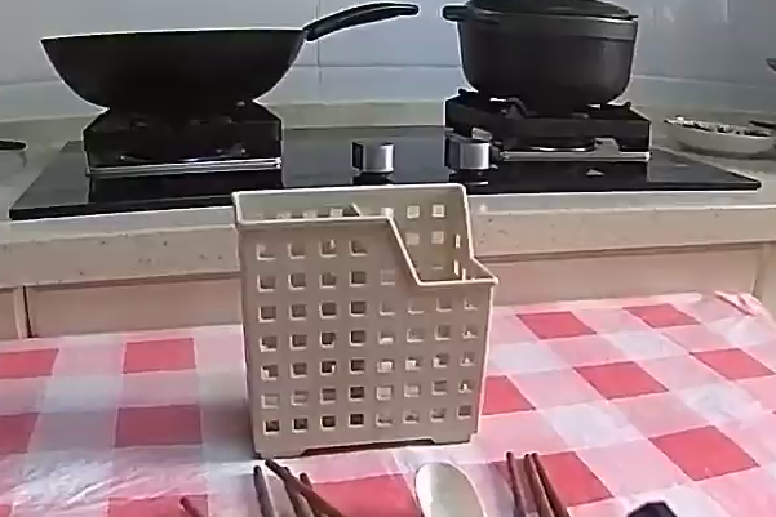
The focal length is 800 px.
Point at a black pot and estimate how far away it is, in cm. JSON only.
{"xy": [561, 52], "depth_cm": 85.1}
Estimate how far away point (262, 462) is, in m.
0.473
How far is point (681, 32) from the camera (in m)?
1.264
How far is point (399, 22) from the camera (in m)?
1.189
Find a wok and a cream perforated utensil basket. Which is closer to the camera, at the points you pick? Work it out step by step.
Wok: pixel (209, 70), depth ≈ 80.2 cm
Cream perforated utensil basket: pixel (367, 297), depth ≈ 44.4 cm
Compare the depths: 44.4 < 80.2
Closer: cream perforated utensil basket
